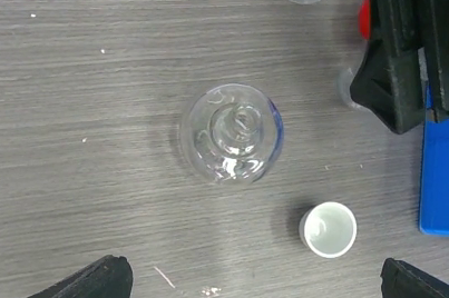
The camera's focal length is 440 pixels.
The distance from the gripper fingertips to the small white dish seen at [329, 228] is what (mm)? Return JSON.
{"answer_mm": 225}
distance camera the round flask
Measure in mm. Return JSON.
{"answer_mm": 309}
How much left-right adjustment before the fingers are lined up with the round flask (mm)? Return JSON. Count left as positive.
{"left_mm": 19}
